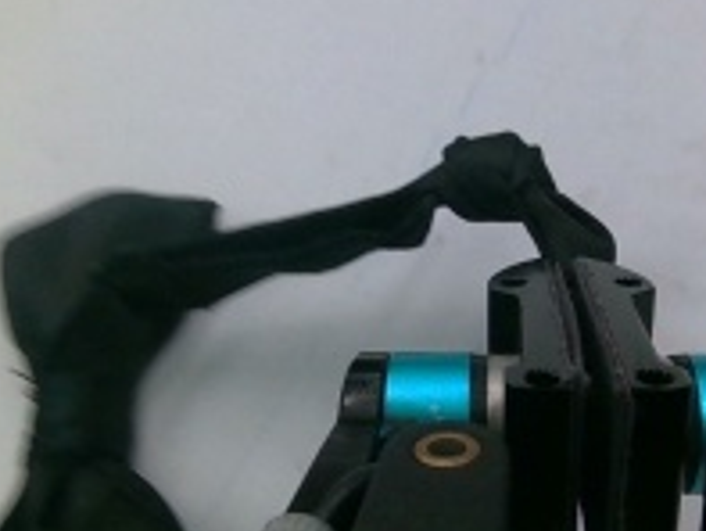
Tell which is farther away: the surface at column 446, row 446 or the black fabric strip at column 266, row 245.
The black fabric strip at column 266, row 245, it's more distant.
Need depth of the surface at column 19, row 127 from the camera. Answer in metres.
The camera is 0.22 m from the surface at column 19, row 127.
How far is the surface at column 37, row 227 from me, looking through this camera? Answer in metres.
Around 0.18 m.
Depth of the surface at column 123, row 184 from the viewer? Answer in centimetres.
It's 20 cm away.
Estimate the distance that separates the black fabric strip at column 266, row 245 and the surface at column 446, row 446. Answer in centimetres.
8 cm
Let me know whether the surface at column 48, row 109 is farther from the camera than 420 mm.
no
